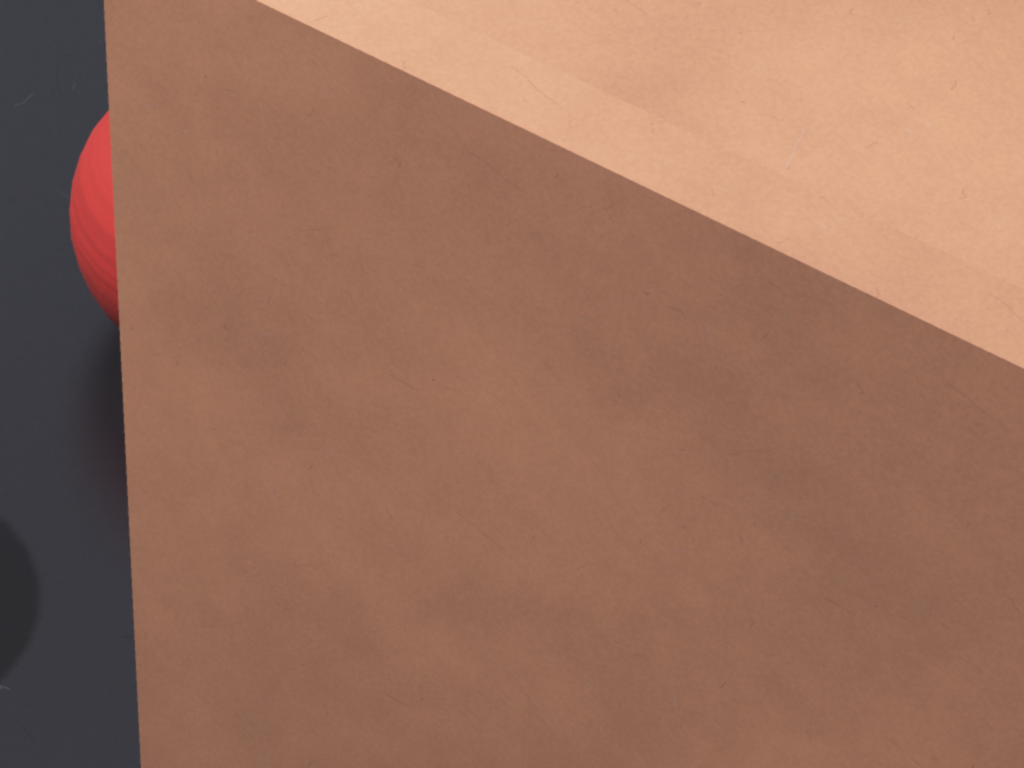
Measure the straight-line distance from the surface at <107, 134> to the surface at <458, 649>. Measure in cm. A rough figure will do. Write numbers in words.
Thirty-two centimetres

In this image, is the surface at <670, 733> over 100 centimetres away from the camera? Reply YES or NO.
NO

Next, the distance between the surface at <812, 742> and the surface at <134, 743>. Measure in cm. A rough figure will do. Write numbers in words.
Thirty-one centimetres

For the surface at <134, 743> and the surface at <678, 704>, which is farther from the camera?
The surface at <134, 743>

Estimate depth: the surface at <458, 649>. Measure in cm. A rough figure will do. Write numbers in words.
Sixty-five centimetres

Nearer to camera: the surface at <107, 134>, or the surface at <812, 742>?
The surface at <812, 742>

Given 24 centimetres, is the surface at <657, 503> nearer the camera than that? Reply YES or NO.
NO

